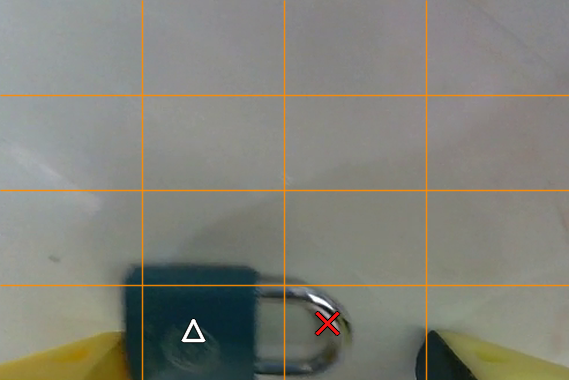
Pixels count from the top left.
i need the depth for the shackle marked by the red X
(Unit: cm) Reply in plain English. I'd say 9.1 centimeters.
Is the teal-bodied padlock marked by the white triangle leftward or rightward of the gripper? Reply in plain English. Left, judging by the image.
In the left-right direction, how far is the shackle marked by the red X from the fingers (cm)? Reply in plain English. Approximately 0.9 centimeters to the right.
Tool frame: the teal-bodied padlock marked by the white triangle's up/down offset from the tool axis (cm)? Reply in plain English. Jog 1.1 centimeters up.
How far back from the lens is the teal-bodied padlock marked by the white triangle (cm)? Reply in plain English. I'd say 8.5 centimeters.
